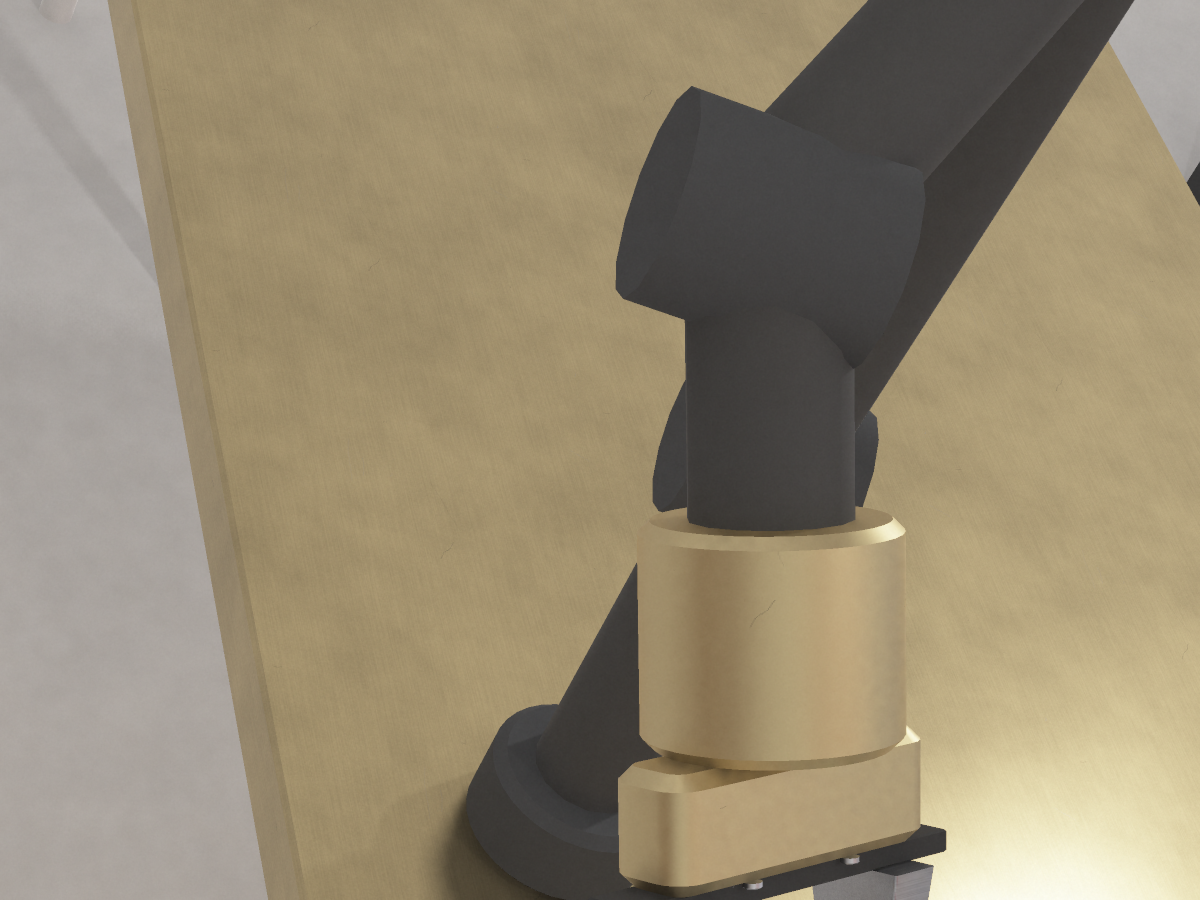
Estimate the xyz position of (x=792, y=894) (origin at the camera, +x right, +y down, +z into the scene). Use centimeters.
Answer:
(7.2, 16.5, 117.9)

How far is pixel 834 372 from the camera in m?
0.753

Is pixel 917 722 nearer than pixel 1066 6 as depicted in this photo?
No

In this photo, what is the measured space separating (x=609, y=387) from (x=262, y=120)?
0.665 feet

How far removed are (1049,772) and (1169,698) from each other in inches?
3.80

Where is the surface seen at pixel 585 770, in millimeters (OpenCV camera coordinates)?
(-5, 112, 1107)

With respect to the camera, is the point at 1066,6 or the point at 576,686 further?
the point at 576,686

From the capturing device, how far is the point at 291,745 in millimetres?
1134

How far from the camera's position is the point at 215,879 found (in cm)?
202.7

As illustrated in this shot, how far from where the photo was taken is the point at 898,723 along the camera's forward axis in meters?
0.763

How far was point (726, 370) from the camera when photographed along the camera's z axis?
0.750 meters

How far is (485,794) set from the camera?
1.125 m

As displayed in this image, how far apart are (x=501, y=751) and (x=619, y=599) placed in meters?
0.081

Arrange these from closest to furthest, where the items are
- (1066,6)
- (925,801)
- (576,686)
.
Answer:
(1066,6) < (576,686) < (925,801)

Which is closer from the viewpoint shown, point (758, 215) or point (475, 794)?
point (758, 215)

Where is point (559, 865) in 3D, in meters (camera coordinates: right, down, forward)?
(-0.014, 0.146, 1.114)

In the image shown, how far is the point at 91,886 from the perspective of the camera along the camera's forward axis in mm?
1982

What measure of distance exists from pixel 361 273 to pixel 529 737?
0.302 m

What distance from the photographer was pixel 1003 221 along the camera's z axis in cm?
161.1

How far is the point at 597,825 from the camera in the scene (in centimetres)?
111.3

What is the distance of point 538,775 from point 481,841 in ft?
0.107

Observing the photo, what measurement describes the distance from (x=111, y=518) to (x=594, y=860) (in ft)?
3.883

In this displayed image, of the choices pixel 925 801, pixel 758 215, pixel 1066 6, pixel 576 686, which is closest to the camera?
pixel 758 215
